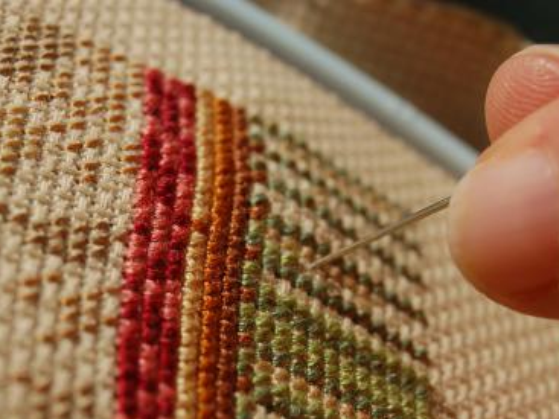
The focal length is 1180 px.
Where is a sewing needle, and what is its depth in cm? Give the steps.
Pixel: (384, 232)
Endpoints: (309, 268), (448, 200)
Size in the image = sqrt((448 - 309)^2 + (268 - 200)^2) = 155 px
Physical size ≈ 1.5 cm
Distance from the camera = focal length * physical size / size in the image = 1180 * 1.5 / 155 = 11.4 cm
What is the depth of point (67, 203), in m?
0.10
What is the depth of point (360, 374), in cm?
10.8
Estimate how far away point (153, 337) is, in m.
0.10
